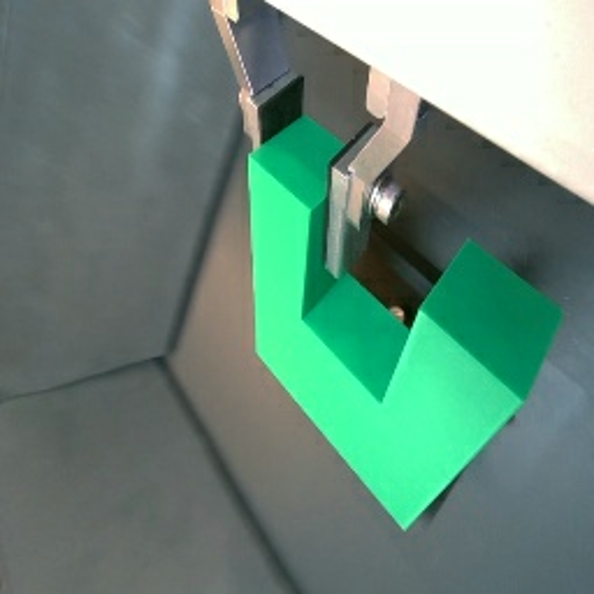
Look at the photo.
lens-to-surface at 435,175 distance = 0.232 meters
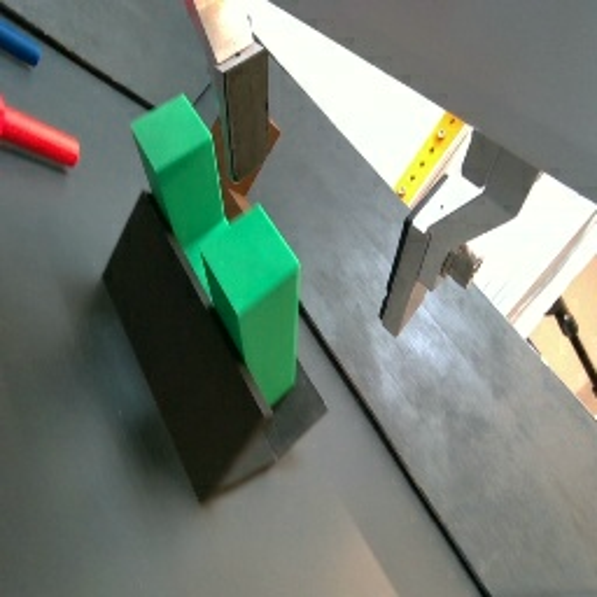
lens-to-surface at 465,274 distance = 0.100 meters
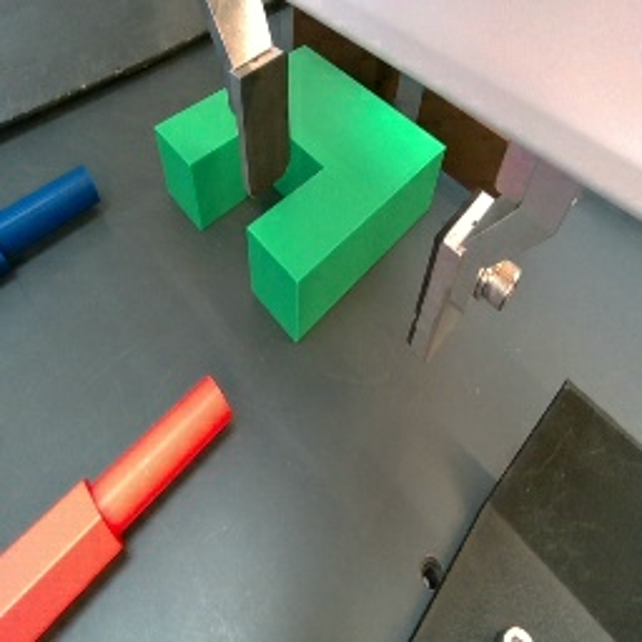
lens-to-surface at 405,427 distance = 0.154 meters
